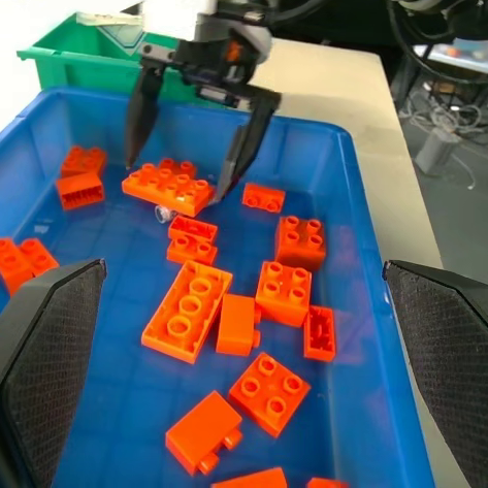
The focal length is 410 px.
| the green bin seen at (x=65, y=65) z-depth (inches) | 12.6 |
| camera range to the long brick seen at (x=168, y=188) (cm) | 28.0 |
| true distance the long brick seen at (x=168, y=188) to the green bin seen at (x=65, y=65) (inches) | 5.5 |
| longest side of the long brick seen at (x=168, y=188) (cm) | 6.1 |
